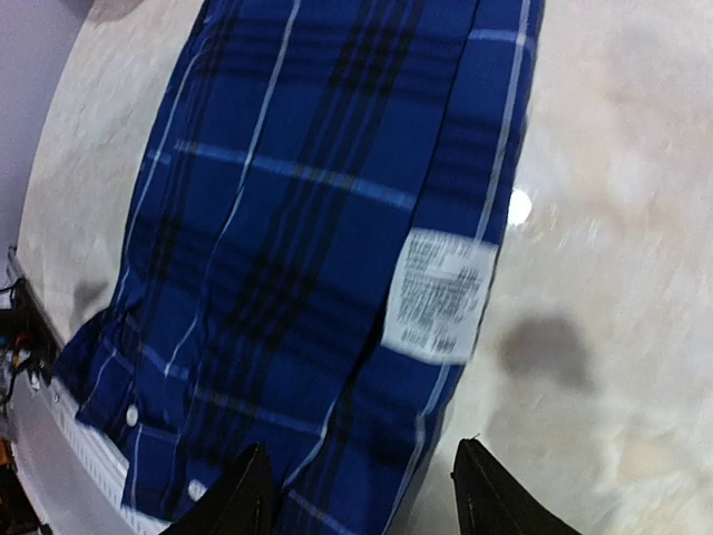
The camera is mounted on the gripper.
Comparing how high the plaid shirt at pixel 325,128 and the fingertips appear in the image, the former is higher.
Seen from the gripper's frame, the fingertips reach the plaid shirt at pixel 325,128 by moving 1.6 cm left, 7.4 cm up and 11.7 cm forward.
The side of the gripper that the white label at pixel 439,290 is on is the right.
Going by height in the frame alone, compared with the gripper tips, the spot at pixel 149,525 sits lower.
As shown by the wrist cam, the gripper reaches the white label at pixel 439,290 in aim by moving up.
